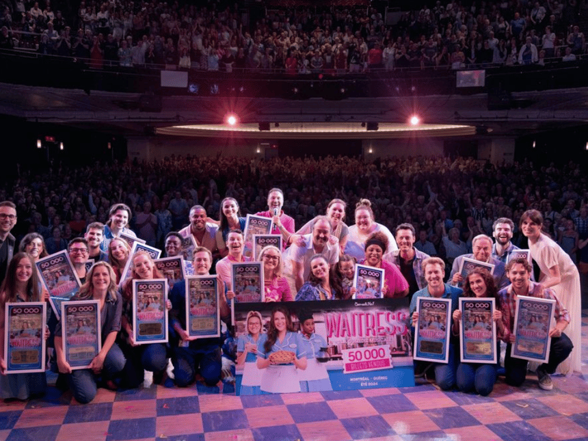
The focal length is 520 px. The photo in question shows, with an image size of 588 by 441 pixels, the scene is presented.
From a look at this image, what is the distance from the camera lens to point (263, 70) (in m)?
15.5

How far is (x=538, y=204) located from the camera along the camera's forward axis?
11.5 metres

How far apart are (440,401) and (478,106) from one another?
14635 mm

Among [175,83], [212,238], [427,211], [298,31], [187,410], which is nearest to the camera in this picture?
[187,410]

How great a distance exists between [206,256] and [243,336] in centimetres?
84

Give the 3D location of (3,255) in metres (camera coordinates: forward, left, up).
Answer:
(4.41, 2.47, -0.30)

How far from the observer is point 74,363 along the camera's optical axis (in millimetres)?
4188

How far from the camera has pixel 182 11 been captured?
54.5 ft

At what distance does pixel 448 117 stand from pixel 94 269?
48.1 ft

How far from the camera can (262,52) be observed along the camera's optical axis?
1566 centimetres

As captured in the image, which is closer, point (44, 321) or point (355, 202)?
point (44, 321)

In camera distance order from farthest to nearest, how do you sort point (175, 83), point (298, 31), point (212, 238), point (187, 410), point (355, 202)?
point (298, 31)
point (175, 83)
point (355, 202)
point (212, 238)
point (187, 410)

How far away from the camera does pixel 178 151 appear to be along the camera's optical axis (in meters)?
24.0

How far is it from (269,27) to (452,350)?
50.4 ft

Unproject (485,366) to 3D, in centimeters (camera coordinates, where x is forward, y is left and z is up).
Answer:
(442, -162, -123)

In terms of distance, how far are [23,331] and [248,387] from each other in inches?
73.0

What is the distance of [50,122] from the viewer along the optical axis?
1651 cm

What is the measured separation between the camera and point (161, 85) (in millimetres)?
14475

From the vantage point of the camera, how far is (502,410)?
4105mm

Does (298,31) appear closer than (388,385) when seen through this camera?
No

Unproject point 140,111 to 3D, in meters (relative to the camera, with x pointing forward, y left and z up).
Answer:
(15.81, 4.68, 3.33)

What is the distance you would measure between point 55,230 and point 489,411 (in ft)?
24.5
